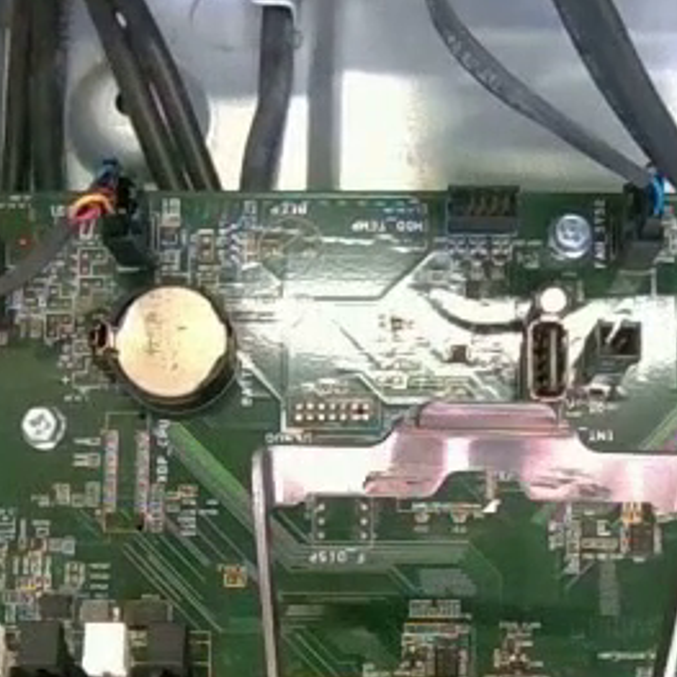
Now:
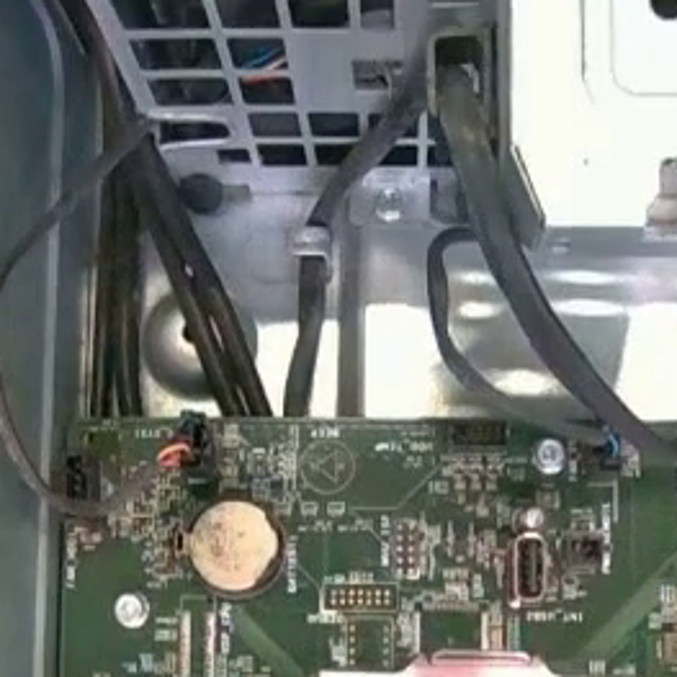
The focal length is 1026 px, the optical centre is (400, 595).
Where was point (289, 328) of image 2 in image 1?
[248, 104]
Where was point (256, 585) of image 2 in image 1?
[199, 391]
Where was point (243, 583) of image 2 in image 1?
[182, 386]
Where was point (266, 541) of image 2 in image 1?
[213, 337]
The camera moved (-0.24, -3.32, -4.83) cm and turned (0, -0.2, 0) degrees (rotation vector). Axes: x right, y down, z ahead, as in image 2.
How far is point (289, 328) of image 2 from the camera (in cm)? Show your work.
Same point in image 1: (248, 104)
Lens distortion: small
Corrected for the turn = (248, 104) rotated by (0, 0.2, 0) degrees = (252, 104)
Shift in y = 104 − 328 = -224 px
Pixels from centre = 104 − 595 = -491 px
Depth = (focal length × move down − pixels from centre × move ahead) ÷ shift = (1026 × (-3.32) − (-491) × (-4.83)) ÷ (-224) = (-3406.32 − 2371.53) ÷ (-224) = -5777.85 ÷ (-224) = 25.8 cm
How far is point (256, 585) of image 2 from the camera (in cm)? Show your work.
Same point in image 1: (199, 391)
Lens distortion: small
Corrected for the turn = (199, 391) rotated by (0, 0.2, 0) degrees = (203, 391)
Shift in y = 391 − 585 = -194 px
Pixels from centre = 391 − 595 = -204 px
Depth = (focal length × move down − pixels from centre × move ahead) ÷ shift = (1026 × (-3.32) − (-204) × (-4.83)) ÷ (-194) = (-3406.32 − 985.32) ÷ (-194) = -4391.64 ÷ (-194) = 22.6 cm
